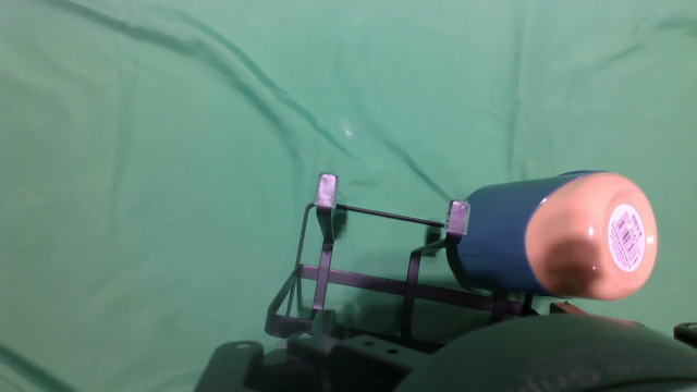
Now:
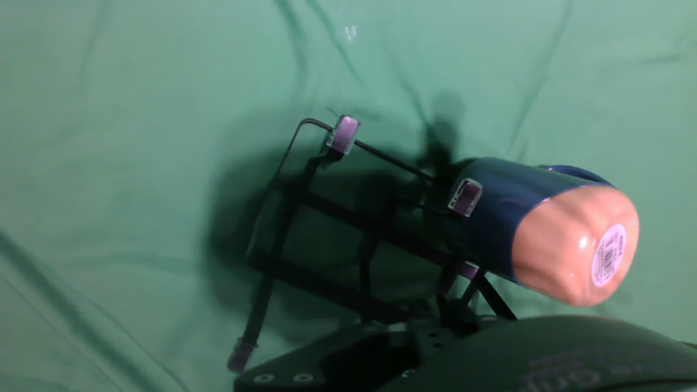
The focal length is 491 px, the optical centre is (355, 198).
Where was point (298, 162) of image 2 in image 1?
[315, 246]
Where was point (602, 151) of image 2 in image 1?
[603, 153]
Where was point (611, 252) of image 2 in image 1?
[628, 233]
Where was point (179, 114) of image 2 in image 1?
[199, 232]
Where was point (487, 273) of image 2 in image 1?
[533, 304]
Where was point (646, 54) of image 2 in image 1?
[607, 54]
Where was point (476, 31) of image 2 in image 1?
[440, 82]
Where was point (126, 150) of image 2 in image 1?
[160, 278]
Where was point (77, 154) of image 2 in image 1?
[119, 293]
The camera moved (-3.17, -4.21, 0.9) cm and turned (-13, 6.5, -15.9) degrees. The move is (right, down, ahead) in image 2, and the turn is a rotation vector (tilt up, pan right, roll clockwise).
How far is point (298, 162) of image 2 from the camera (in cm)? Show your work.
In image 1: (315, 246)
Lens distortion: small
Without the rotation = (315, 246) rotated by (13, -6.5, 15.9) degrees = (262, 114)
Parallax in y = 114 - 162 = -48 px
Pixels from centre = 114 - 198 = -84 px
Depth = (focal length · move down - pixels from centre · move ahead) / parallax = (491 · (-4.21) - (-84) · 0.9) / (-48) = (-2067.11 - (-75.6)) / (-48) = -1991.51 / (-48) = 41.5 cm
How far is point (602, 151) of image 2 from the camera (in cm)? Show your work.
In image 1: (603, 153)
Lens distortion: small
Without the rotation = (603, 153) rotated by (13, -6.5, 15.9) degrees = (561, 105)
Parallax in y = 105 - 151 = -46 px
Pixels from centre = 105 - 198 = -93 px
Depth = (focal length · move down - pixels from centre · move ahead) / parallax = (491 · (-4.21) - (-93) · 0.9) / (-46) = (-2067.11 - (-83.7)) / (-46) = -1983.41 / (-46) = 43.1 cm
